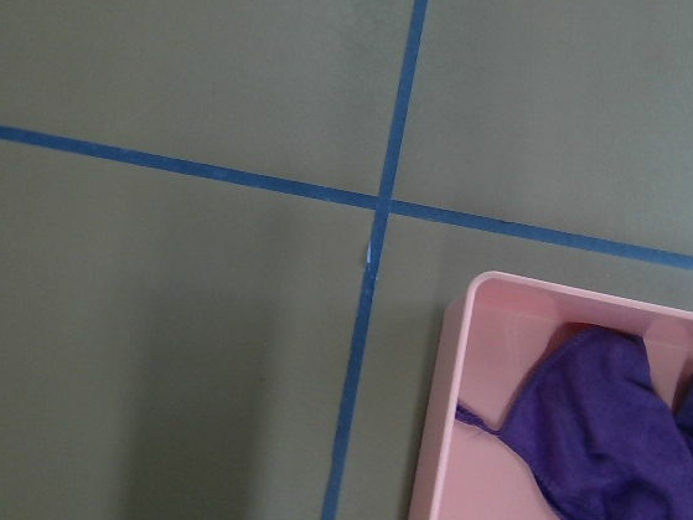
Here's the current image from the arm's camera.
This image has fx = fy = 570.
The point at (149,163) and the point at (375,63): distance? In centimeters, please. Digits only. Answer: 18.3
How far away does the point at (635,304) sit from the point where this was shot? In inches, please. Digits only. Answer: 12.6
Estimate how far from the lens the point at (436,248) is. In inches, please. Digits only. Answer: 16.5
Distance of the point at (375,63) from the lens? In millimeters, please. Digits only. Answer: 433
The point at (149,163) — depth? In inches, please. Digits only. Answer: 16.5
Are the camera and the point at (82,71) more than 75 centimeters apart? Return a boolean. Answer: False
